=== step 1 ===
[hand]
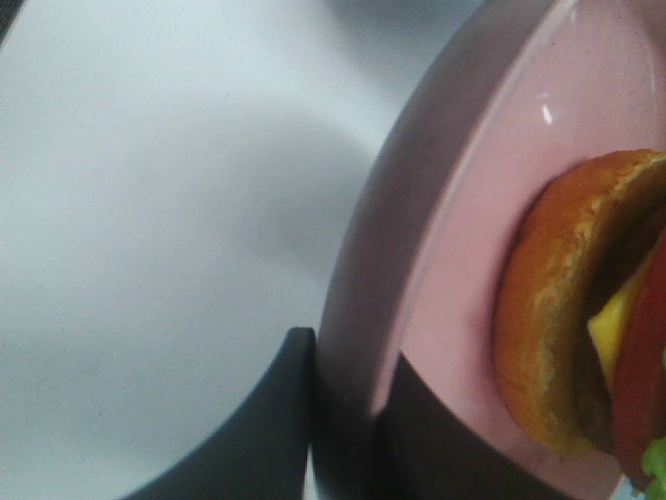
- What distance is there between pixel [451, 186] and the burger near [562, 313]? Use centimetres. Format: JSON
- {"estimate_cm": 7.8}
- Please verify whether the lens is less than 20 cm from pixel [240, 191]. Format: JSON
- {"estimate": false}
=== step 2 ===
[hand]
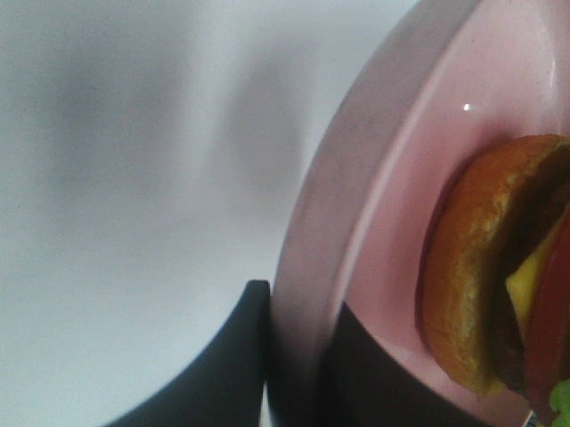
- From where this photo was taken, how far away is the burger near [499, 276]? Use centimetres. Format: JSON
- {"estimate_cm": 13.7}
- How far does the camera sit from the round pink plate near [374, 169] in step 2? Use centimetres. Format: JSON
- {"estimate_cm": 7.4}
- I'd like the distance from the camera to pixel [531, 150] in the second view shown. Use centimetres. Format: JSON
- {"estimate_cm": 13.8}
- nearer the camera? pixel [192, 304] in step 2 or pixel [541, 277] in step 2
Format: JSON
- {"estimate": "pixel [541, 277] in step 2"}
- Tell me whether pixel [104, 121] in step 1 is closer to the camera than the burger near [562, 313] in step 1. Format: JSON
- {"estimate": false}
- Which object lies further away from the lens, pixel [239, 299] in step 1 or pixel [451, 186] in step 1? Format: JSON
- {"estimate": "pixel [239, 299] in step 1"}
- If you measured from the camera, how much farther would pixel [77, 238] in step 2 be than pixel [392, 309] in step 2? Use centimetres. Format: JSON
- {"estimate_cm": 3.6}
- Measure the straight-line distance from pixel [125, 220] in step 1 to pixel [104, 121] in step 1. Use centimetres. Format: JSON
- {"estimate_cm": 4.7}
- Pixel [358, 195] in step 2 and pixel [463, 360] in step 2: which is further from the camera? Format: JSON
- {"estimate": "pixel [463, 360] in step 2"}
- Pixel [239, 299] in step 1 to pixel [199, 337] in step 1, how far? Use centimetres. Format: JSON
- {"estimate_cm": 3.0}
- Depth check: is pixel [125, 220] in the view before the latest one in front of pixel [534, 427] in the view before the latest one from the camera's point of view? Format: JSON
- {"estimate": false}
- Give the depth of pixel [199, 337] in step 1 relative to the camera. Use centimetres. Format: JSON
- {"estimate_cm": 28.9}
